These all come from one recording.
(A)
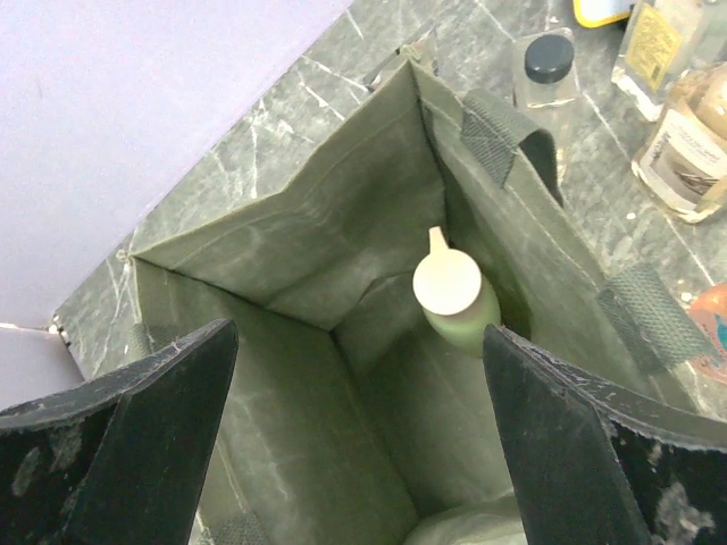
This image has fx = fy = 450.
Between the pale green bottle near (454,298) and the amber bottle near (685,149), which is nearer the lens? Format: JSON {"value": "pale green bottle"}
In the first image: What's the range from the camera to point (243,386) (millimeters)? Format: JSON {"value_mm": 277}
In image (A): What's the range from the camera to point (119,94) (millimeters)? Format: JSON {"value_mm": 519}
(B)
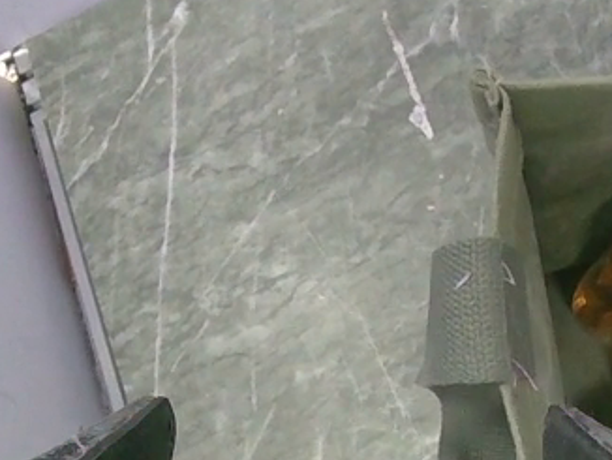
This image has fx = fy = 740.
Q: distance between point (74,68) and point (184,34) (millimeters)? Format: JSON {"value_mm": 98}
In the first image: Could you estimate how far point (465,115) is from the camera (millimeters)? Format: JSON {"value_mm": 224}
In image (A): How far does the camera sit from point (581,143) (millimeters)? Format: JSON {"value_mm": 491}
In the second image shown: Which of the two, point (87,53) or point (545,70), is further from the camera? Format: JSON {"value": "point (87,53)"}
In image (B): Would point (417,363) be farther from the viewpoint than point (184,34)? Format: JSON {"value": false}
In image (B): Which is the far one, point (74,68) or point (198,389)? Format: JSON {"value": "point (74,68)"}
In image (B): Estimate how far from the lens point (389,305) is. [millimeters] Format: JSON {"value_mm": 504}
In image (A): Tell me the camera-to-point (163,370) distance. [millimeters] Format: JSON {"value_mm": 102}
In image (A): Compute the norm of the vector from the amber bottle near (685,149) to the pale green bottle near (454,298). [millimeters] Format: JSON {"value_mm": 237}
